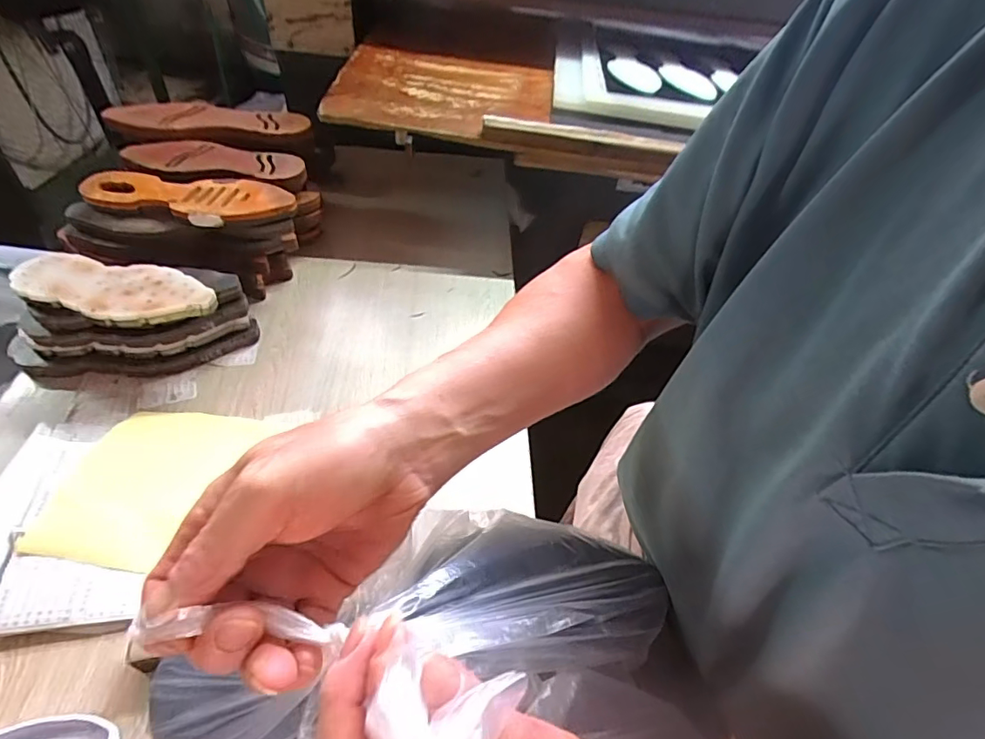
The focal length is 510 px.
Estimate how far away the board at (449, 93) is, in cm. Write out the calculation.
Edges: (331, 84), (550, 114)
True size ~ 41.5 cm
Size in the image = sqrt((550 - 331)**2 + (114 - 84)**2) = 221 px
Distance from the camera = focal length * true size / size in the image = 510 * 41.5 / 221 = 95.8 cm
